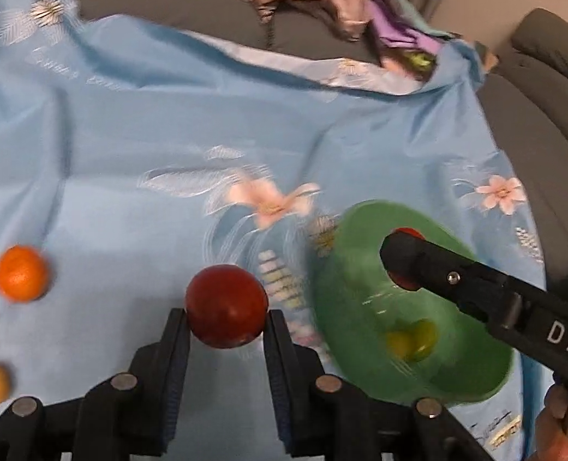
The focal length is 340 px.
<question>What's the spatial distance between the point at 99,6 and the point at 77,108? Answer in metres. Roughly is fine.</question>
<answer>Approx. 0.19 metres</answer>
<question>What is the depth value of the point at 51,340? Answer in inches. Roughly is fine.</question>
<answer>Approx. 7 inches</answer>
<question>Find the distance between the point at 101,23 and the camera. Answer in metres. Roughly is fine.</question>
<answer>Approx. 0.38 metres</answer>
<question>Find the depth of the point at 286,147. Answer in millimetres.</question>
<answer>Approx. 466 millimetres</answer>
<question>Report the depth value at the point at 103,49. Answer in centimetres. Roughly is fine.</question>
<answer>Approx. 39 centimetres</answer>
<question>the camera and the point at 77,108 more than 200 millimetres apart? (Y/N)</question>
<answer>Y</answer>
